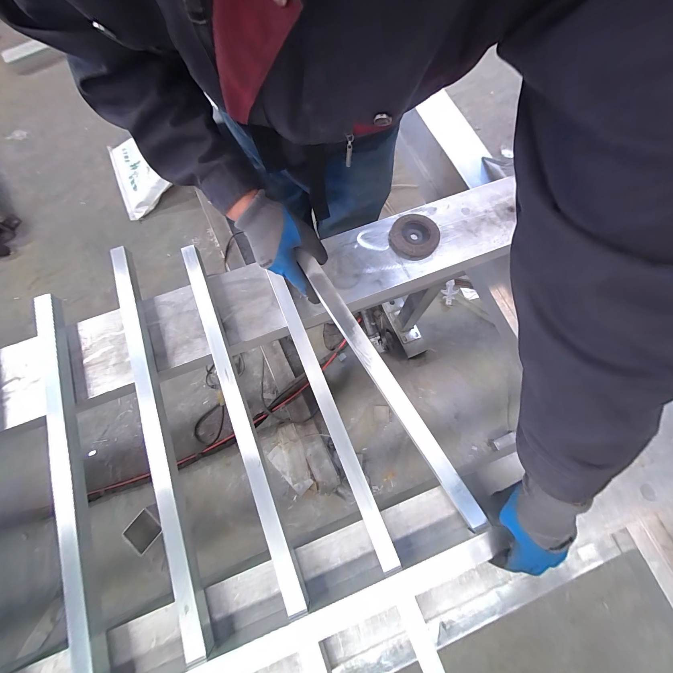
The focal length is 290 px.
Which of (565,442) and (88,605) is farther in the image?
(88,605)

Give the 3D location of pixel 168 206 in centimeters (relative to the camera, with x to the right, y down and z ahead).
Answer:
(-82.6, -63.7, 140.4)

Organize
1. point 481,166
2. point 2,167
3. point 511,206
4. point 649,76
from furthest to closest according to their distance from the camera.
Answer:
point 2,167 → point 481,166 → point 511,206 → point 649,76

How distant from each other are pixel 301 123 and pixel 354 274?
0.314 meters

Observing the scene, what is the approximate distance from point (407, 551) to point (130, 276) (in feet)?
2.151

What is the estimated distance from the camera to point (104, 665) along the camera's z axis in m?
0.386

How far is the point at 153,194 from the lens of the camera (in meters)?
1.377

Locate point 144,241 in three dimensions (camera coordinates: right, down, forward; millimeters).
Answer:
(-902, -446, 1341)

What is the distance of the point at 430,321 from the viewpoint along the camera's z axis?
1.226 metres

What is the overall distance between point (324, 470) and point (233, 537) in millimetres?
403

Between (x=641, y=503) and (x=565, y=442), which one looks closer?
(x=565, y=442)

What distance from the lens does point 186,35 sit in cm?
20.1

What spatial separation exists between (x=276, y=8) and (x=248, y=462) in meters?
0.473

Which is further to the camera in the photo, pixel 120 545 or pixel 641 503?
pixel 120 545

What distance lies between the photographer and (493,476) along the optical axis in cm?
45.7

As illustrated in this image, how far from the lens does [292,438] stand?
110.3 cm

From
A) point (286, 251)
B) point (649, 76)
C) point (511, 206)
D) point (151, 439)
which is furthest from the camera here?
point (511, 206)

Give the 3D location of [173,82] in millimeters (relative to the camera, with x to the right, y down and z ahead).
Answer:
(-192, -299, 337)

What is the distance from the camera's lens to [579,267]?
7.91 inches

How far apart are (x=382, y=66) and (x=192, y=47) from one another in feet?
0.471

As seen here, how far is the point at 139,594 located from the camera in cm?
98.9

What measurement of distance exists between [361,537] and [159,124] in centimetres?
61.5

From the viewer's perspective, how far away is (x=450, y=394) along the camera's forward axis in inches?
46.09
